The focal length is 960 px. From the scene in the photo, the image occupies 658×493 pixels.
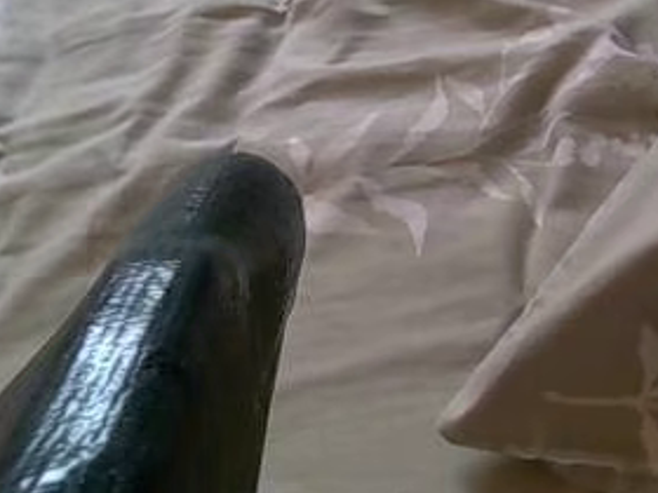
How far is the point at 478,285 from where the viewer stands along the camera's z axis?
0.427m

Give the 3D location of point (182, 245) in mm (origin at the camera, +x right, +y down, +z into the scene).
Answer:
(-12, 0, 78)

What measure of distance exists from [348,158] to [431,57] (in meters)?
0.075

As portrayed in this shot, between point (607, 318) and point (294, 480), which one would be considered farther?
point (294, 480)

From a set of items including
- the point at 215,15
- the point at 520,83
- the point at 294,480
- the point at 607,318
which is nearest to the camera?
the point at 607,318

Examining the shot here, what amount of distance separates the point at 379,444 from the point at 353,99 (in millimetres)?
190

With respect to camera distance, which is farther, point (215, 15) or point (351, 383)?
point (215, 15)

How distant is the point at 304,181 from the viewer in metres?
0.481

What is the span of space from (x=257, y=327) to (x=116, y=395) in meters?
0.022

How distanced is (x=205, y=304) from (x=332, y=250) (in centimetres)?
38.5

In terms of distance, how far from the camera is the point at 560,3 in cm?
49.8

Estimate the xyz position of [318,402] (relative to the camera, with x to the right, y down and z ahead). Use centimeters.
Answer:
(-0.4, 6.7, 41.7)

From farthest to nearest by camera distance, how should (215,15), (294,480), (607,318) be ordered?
(215,15) > (294,480) > (607,318)

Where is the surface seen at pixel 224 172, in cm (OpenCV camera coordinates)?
(-1.0, -0.7, 9.5)

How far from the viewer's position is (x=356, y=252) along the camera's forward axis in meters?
0.453

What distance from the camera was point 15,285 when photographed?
495 millimetres

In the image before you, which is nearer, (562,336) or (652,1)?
(562,336)

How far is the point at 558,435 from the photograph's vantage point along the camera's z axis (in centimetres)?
36.0

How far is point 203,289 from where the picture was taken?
7.4 centimetres

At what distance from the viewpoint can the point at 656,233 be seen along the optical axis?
0.320 m

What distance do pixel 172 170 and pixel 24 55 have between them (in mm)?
149

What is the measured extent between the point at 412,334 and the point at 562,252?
7.8 centimetres

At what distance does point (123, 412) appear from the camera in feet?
0.210
